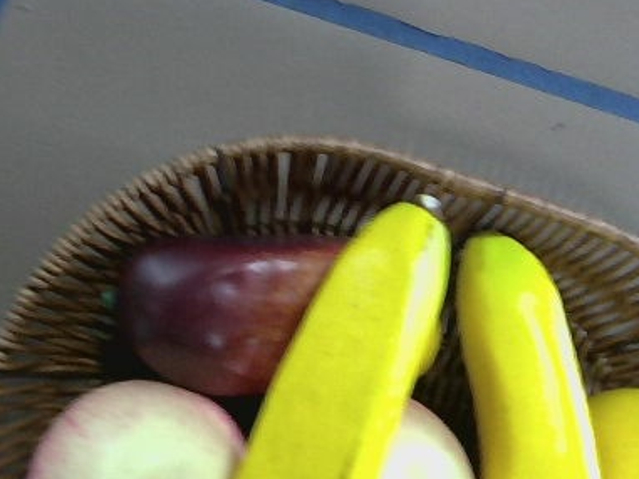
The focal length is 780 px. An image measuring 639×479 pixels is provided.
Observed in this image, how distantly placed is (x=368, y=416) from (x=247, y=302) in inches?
2.26

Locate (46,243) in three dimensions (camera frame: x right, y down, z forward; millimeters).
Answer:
(-112, 2, 309)

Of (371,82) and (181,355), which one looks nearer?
(181,355)

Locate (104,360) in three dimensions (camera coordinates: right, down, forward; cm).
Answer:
(-8.6, 4.9, 30.4)

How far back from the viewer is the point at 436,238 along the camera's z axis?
0.259m

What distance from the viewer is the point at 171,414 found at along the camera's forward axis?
259 millimetres

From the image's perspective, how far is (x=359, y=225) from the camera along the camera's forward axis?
31.7 cm

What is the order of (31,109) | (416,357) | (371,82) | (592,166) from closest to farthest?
(416,357) → (31,109) → (371,82) → (592,166)

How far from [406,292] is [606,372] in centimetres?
15.4

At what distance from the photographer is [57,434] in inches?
10.12

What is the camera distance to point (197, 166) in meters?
0.275

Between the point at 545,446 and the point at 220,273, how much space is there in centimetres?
12.2

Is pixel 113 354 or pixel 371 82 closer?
pixel 113 354

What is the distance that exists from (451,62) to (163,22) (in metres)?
0.123

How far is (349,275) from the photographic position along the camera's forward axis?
24.7cm

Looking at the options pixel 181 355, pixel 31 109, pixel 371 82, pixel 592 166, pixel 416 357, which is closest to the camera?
pixel 416 357

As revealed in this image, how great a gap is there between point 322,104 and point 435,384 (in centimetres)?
12.4

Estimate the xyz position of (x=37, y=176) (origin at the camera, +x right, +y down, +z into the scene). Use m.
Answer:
(-0.114, -0.026, 0.306)

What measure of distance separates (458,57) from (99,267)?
0.175 m

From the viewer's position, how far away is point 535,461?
266mm

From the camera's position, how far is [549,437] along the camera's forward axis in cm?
26.6

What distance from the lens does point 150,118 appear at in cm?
31.3

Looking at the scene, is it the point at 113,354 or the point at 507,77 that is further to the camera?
the point at 507,77
